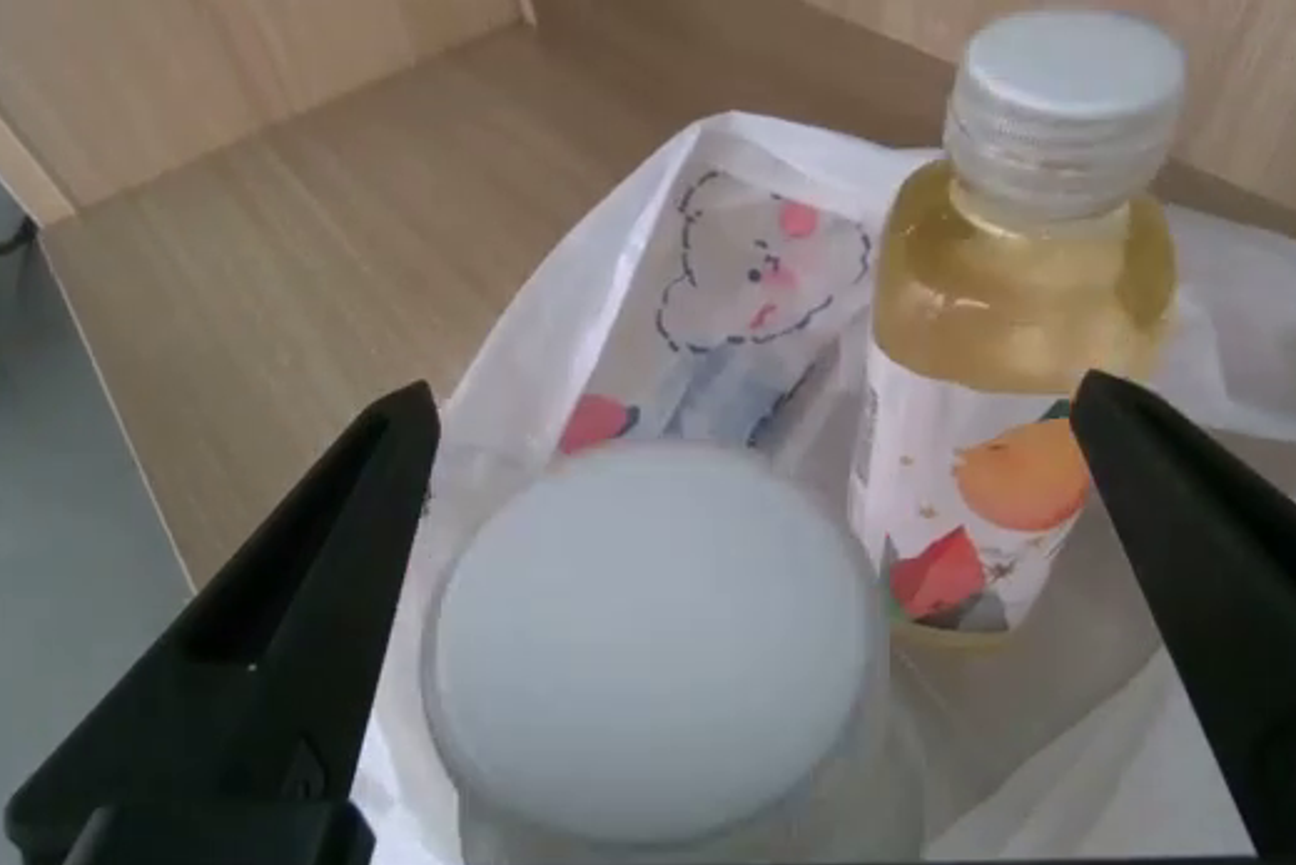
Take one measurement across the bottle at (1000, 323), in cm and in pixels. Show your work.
Actual size ≈ 5.8 cm
Edge pixels: (872, 307), (1159, 343)
Size in the image = √((1159 − 872)² + (343 − 307)²) = 289 px
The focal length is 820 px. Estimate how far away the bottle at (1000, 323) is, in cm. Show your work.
Distance from the camera = focal length × actual size ÷ size in the image = 820 × 5.8 ÷ 289 = 16.5 cm
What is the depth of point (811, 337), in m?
0.307
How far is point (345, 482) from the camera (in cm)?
9.6
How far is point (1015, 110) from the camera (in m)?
0.146
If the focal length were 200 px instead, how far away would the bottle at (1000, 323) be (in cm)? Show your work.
Distance from the camera = focal length × actual size ÷ size in the image = 200 × 5.8 ÷ 289 = 4.0 cm
